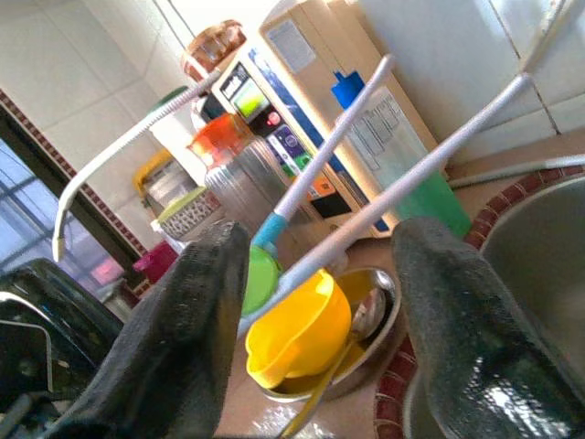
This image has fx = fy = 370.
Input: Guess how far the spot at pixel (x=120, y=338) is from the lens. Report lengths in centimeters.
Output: Around 6.0 cm
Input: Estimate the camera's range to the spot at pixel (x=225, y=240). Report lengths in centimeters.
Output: Around 8.2 cm
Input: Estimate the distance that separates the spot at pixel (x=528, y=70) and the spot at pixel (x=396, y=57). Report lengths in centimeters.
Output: Around 15.5 cm
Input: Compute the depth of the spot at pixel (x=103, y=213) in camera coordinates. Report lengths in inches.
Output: Around 34.1 in
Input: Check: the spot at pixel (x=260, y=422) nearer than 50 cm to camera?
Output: Yes
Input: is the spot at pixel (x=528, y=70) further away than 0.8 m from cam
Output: No
